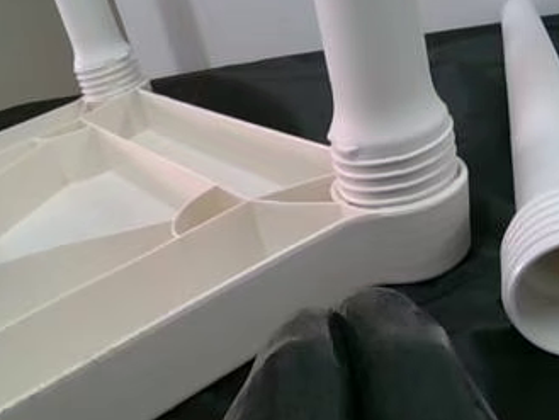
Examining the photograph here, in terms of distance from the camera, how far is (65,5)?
1.562ft

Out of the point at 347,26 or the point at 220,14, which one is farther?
the point at 220,14

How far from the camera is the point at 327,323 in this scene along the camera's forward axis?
7.9 centimetres

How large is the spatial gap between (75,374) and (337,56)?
129mm

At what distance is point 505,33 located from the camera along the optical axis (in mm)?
441

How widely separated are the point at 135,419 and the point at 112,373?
20mm

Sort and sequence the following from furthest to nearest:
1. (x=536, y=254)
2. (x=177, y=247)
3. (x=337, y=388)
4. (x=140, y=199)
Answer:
(x=140, y=199)
(x=177, y=247)
(x=536, y=254)
(x=337, y=388)

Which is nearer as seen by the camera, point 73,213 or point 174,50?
point 73,213

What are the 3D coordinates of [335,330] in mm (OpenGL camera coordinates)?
(6, -14, -78)

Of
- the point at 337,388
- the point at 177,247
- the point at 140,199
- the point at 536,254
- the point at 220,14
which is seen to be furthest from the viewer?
the point at 220,14

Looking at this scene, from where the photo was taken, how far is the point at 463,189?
234 millimetres

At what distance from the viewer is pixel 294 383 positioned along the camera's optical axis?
6.6 cm

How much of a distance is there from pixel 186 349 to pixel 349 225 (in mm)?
66

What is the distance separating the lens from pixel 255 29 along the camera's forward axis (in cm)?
62.2

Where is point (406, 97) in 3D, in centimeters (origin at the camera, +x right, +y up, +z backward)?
(4.1, 3.6, -22.4)

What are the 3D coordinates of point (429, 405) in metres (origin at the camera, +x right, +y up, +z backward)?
(0.014, -0.018, -0.062)

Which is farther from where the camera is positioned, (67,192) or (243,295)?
(67,192)

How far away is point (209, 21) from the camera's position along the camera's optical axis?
25.01 inches

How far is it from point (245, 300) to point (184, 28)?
48.2 centimetres

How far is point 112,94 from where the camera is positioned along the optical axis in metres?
0.474

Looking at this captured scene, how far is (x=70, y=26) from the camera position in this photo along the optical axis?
0.484 metres

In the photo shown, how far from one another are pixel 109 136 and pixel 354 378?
0.358 meters

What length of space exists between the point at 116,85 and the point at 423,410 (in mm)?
446
